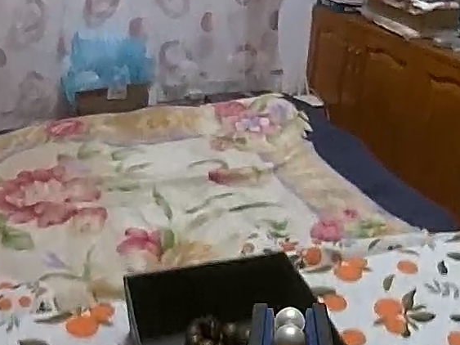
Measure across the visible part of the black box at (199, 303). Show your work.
Physical size ≈ 13.5 cm
Edges: (135, 343), (280, 253)
Size in the image = √((280 - 135)² + (343 - 253)²) = 171 px
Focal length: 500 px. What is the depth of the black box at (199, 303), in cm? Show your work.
Depth = focal length · physical size / size in the image = 500 · 13.5 / 171 = 39.5 cm
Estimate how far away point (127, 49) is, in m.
1.970
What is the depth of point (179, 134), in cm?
139.0
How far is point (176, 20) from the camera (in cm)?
204.5
